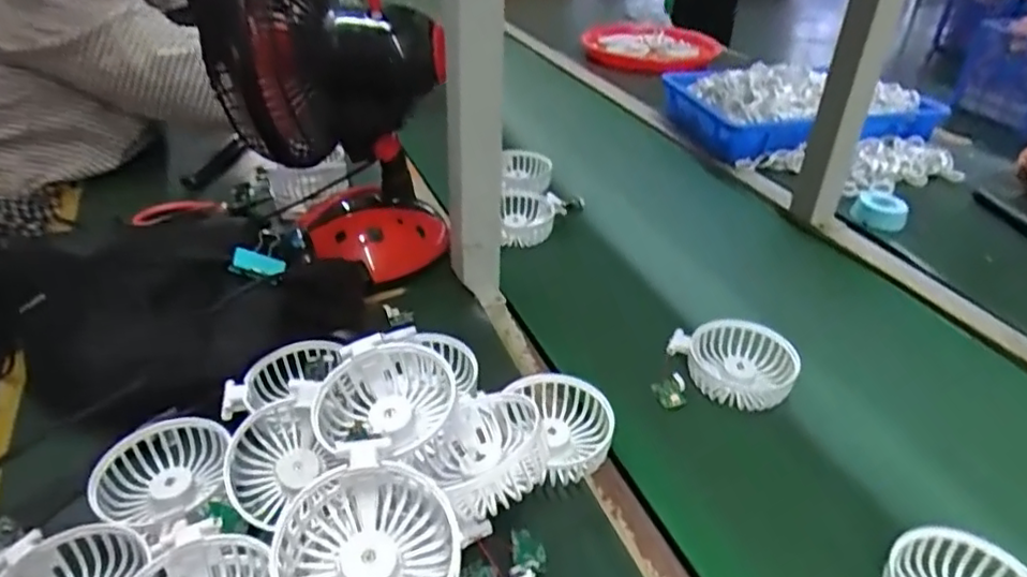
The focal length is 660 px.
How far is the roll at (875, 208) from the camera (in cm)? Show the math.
Edge pixels: (853, 203), (907, 219)
Actual size ≈ 6.9 cm
Apparent size = √((907 − 853)² + (219 − 203)²) = 56 px
Distance from the camera = focal length × actual size / apparent size = 660 × 6.9 / 56 = 81.3 cm
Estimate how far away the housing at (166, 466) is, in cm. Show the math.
Edge pixels: (86, 493), (230, 438)
Actual size ≈ 10.8 cm
Apparent size = √((230 − 86)² + (493 − 438)²) = 154 px
Distance from the camera = focal length × actual size / apparent size = 660 × 10.8 / 154 = 46.3 cm
